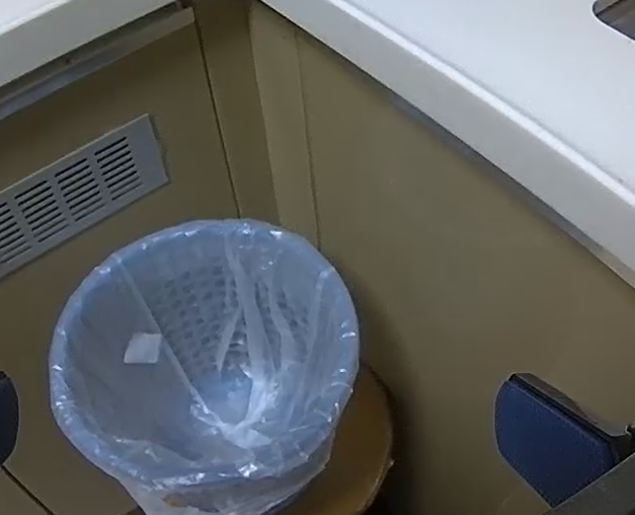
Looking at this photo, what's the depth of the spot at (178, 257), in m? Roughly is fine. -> 0.64 metres
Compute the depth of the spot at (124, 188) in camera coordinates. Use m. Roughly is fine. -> 0.62 metres
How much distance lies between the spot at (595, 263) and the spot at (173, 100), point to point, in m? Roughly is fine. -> 0.37 metres
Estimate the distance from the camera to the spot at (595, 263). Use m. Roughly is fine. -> 0.38 metres
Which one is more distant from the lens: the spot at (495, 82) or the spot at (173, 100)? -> the spot at (173, 100)
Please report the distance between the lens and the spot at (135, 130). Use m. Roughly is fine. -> 0.59 metres
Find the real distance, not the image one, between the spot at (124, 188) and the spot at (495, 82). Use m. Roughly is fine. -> 0.36 metres
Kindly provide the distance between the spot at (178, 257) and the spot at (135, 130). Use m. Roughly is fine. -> 0.12 metres
